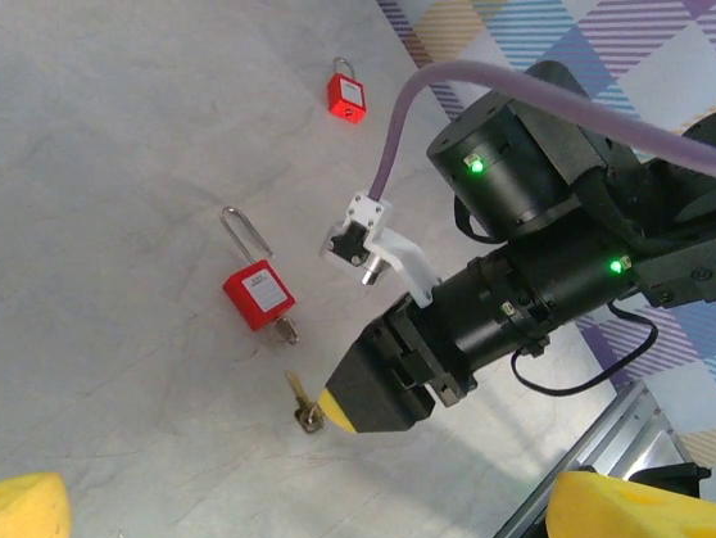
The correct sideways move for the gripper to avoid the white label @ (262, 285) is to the right.
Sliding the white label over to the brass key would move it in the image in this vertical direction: down.
